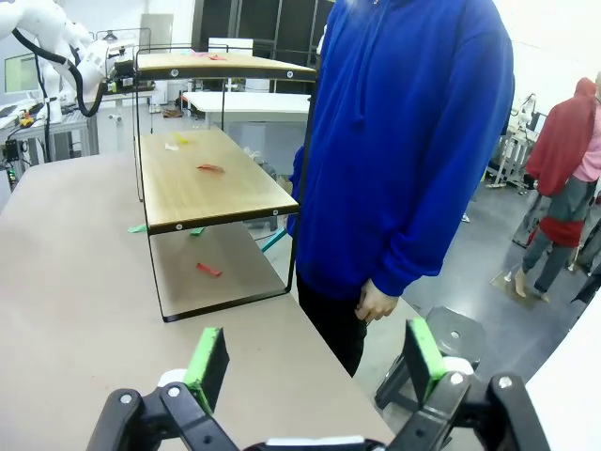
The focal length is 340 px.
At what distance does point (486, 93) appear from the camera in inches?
14.47

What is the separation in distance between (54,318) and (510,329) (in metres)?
2.047

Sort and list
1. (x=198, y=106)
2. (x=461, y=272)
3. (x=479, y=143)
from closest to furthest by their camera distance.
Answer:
(x=479, y=143), (x=198, y=106), (x=461, y=272)

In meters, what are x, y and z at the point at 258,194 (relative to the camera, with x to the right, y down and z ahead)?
(-0.060, -0.057, 0.475)

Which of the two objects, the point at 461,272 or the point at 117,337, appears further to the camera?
the point at 461,272

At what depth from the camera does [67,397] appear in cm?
31.2

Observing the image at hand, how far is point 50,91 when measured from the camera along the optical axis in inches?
64.91

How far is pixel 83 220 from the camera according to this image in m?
0.643

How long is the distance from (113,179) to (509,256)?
105.29 inches

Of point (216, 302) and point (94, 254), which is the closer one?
point (216, 302)

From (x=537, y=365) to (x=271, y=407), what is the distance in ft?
5.710

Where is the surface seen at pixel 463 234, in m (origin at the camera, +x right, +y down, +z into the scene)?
(1.342, -0.001, 2.579)

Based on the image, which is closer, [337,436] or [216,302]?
[337,436]

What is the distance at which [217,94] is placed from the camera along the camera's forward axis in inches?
82.17

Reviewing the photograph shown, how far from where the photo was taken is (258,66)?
33.1 centimetres

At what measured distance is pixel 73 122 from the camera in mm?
1785

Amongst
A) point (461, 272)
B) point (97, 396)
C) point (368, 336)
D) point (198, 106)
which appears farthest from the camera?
point (461, 272)

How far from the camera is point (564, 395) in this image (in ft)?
1.241

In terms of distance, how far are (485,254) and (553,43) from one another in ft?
13.793

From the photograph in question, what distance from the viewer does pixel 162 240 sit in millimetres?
624

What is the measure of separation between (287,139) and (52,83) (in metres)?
2.949

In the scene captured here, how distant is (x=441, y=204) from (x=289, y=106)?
1.717 metres

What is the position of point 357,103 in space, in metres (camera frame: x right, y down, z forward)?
(0.083, -0.193, 0.470)
